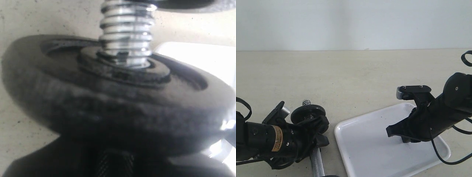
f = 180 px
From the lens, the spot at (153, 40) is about 159 millimeters away.
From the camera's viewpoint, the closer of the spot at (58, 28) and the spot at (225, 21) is the spot at (58, 28).
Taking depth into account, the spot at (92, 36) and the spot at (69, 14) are 20 millimeters apart.
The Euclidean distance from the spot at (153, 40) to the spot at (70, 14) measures 77 millimeters.
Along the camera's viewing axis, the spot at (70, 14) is 110 millimeters out.
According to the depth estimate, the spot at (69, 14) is 109 millimeters from the camera.
